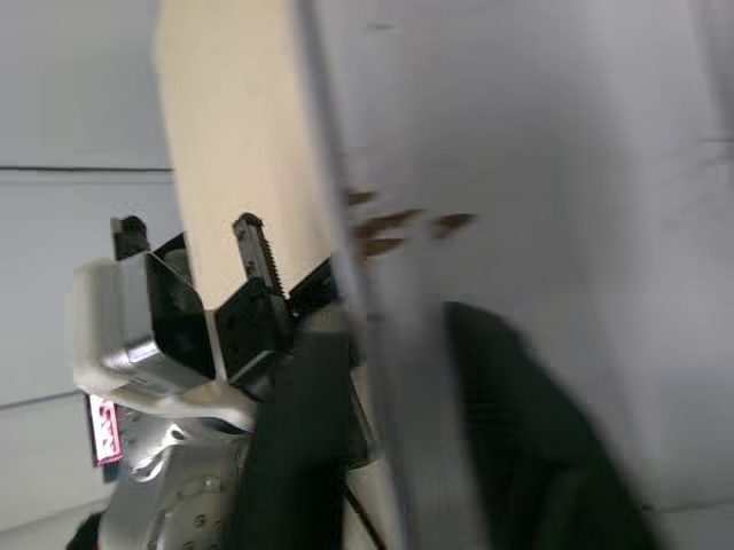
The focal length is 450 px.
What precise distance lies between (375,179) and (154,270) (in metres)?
0.090

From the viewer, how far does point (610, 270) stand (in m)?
0.109

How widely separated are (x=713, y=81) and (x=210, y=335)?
0.177 metres

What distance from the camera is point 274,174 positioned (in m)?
0.354

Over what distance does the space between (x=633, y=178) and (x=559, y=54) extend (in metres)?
0.037

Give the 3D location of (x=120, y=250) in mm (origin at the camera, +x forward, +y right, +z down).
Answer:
(166, -89, -9)

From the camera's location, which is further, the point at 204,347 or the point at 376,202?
the point at 204,347

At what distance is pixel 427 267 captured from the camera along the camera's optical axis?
0.102 meters

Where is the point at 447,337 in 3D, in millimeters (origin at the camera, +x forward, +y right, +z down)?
(91, 17, 13)

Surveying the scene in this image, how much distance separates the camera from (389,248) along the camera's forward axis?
0.328 feet

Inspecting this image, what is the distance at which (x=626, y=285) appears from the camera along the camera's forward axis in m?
0.107

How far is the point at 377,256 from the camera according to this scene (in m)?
0.099

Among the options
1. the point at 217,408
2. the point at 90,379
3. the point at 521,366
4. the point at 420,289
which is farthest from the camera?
the point at 217,408

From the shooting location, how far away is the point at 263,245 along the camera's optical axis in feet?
0.648

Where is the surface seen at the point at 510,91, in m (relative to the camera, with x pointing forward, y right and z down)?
(0.114, 0.038, -0.046)

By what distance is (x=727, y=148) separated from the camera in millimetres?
107

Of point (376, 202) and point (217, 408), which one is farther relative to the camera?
point (217, 408)

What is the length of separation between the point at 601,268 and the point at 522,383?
53mm

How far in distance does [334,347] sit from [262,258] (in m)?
0.121

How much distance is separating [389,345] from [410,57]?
0.071 metres

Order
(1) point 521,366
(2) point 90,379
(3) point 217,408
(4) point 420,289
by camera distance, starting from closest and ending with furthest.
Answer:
(1) point 521,366, (4) point 420,289, (2) point 90,379, (3) point 217,408

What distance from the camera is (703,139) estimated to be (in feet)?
0.355

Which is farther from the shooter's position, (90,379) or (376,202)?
(90,379)
